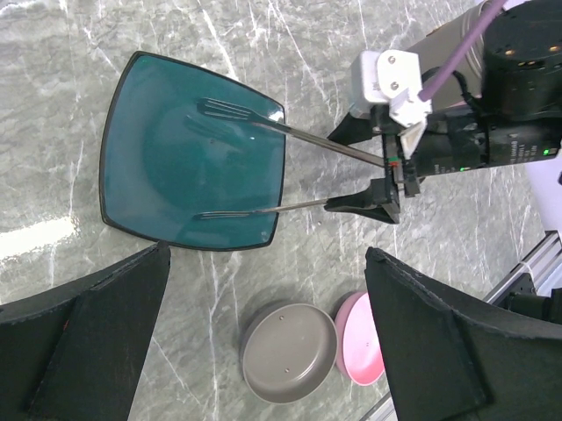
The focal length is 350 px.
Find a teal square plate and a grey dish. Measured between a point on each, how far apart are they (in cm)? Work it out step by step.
Teal square plate: at (167, 132), depth ≈ 33.7 cm
Grey dish: at (290, 351), depth ≈ 38.8 cm
Difference across the image ≈ 26.6 cm
Depth difference = 38.8 − 33.7 = 5.1 cm
Total distance = √(difference across the image² + depth difference²) = √(26.6² + 5.1²) = 27.1 cm
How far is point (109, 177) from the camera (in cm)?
30.0
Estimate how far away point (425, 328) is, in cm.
8.7
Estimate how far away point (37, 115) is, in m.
0.295
